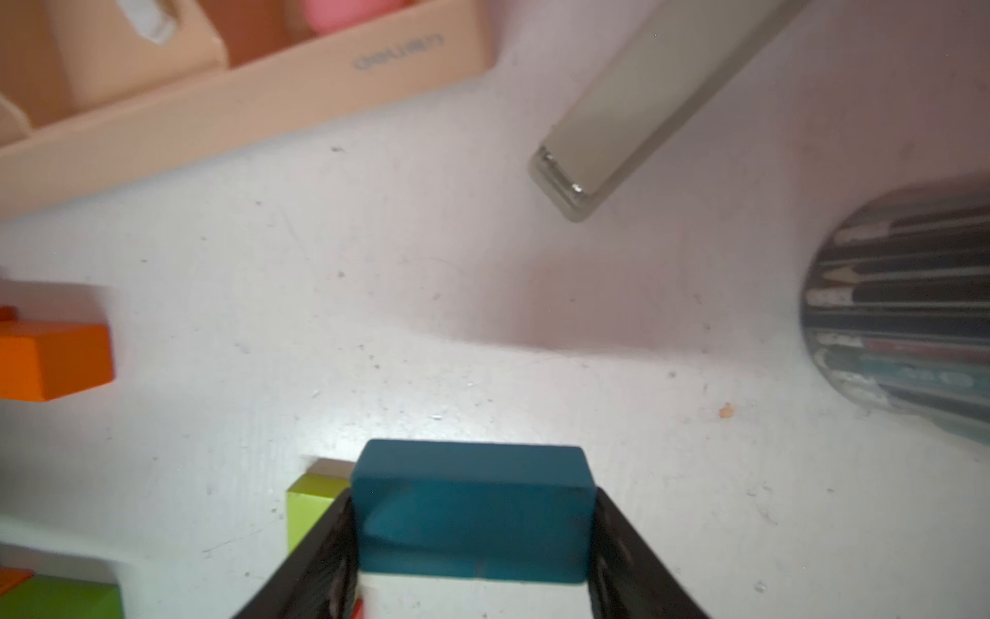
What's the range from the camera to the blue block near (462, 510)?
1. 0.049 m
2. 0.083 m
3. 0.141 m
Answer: 2.
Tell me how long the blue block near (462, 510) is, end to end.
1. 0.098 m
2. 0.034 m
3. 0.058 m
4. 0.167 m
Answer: 3.
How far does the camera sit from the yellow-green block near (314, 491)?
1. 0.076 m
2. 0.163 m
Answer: 2.
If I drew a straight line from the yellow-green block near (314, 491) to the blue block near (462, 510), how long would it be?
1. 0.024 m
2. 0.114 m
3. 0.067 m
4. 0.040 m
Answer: 2.
